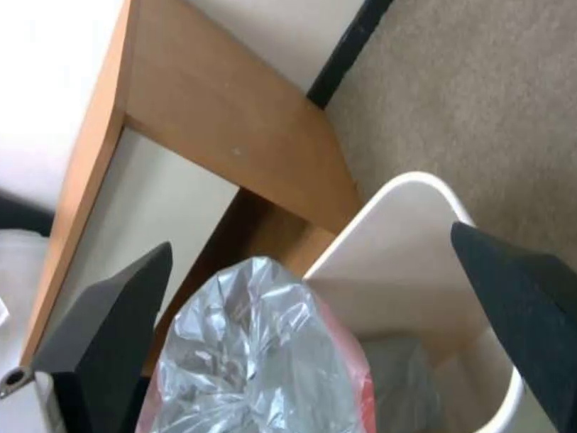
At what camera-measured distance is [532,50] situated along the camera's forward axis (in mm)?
488

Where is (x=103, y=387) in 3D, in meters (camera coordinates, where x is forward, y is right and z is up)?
(0.084, -0.045, -0.031)

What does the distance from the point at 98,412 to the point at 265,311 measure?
9.45 inches

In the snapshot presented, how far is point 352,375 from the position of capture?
0.25 m

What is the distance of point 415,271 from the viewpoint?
340mm

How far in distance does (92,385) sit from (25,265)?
77.8 cm

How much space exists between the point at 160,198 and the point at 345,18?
1.671ft

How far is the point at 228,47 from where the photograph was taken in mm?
636

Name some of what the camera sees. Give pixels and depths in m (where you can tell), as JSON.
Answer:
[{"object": "garbage bag", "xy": [257, 378]}, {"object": "trash can", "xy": [399, 194], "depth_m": 0.269}]

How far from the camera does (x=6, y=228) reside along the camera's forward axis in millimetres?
731

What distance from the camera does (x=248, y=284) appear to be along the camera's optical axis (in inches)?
13.87

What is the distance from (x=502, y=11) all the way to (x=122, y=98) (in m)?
0.56

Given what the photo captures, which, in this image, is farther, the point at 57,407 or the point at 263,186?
the point at 263,186

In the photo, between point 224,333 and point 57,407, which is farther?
point 224,333

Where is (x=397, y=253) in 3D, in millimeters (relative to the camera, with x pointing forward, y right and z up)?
(318, 100, -25)

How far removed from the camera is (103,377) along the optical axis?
0.279 ft

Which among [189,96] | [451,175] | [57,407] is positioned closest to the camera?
[57,407]

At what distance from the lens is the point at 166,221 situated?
0.45 metres
